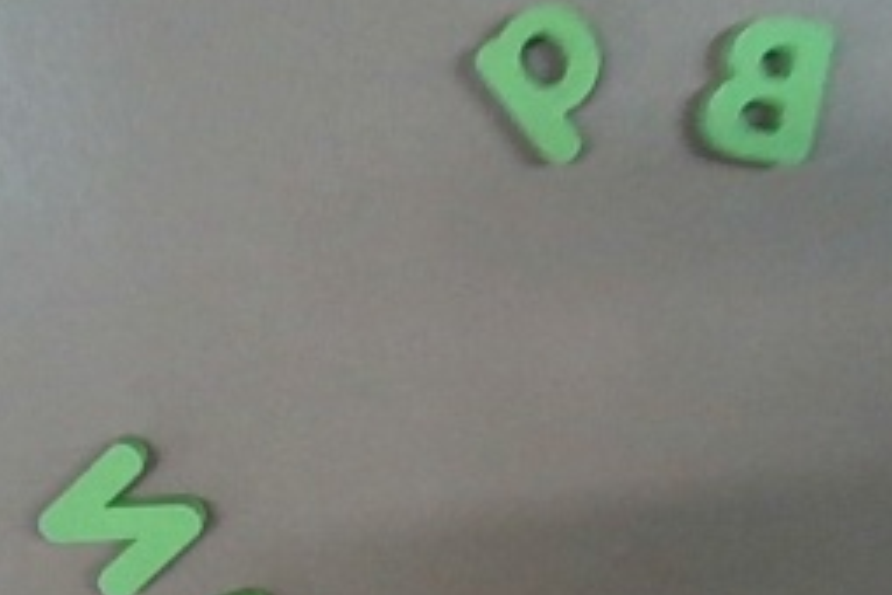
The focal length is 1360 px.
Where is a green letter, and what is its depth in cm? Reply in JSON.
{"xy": [760, 106], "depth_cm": 31.3}
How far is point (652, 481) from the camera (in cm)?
33.8
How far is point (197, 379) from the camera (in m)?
0.331
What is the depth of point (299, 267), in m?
0.324
